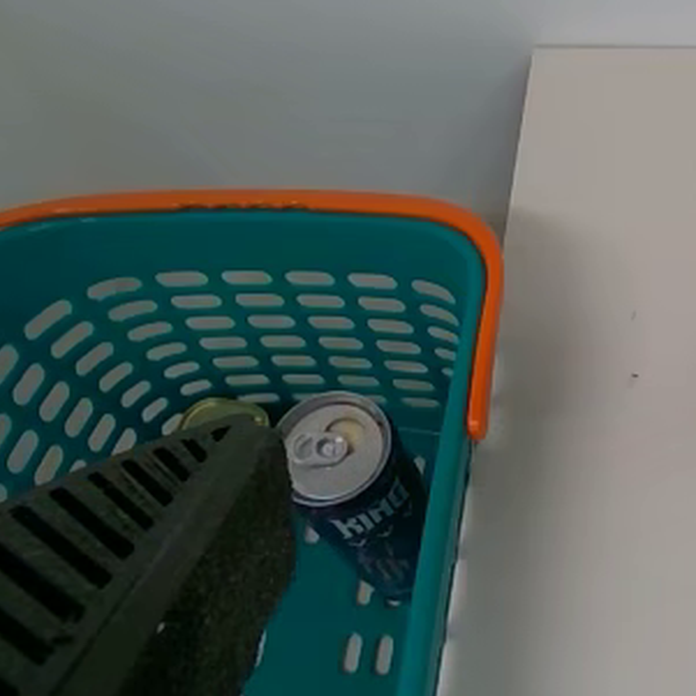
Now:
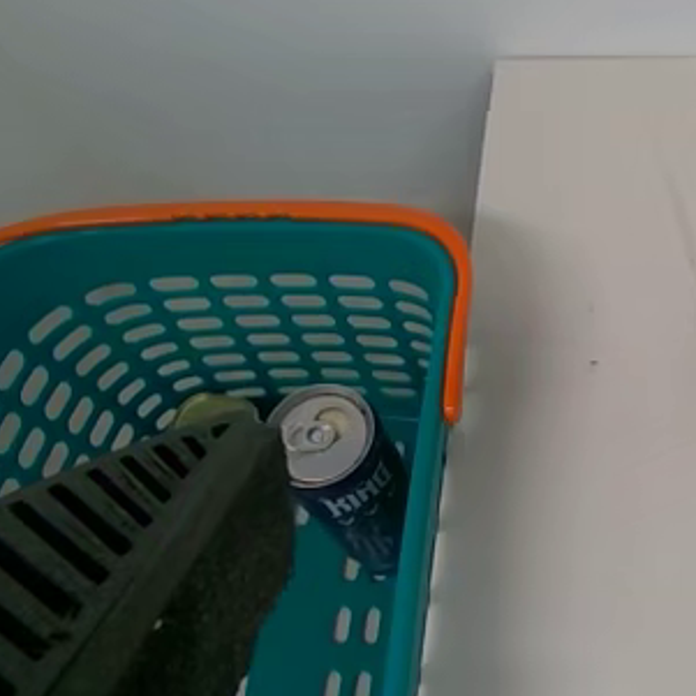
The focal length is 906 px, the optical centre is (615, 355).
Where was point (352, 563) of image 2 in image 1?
[365, 586]
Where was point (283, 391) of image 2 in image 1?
[296, 398]
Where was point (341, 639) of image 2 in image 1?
[350, 668]
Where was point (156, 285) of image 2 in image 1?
[162, 280]
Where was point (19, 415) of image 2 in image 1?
[10, 415]
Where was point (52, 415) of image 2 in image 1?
[47, 416]
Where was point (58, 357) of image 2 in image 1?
[56, 354]
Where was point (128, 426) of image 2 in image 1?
[130, 431]
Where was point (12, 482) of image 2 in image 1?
[0, 488]
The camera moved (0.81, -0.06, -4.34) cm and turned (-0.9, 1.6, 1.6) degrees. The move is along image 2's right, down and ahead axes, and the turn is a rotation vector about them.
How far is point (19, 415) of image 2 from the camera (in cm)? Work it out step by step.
In image 1: (10, 415)
Lens distortion: too large to triangulate
Depth by eye ≈ 46.4 cm
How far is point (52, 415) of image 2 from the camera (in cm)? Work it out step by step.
In image 1: (47, 416)
Lens distortion: too large to triangulate
Depth by eye ≈ 48.6 cm
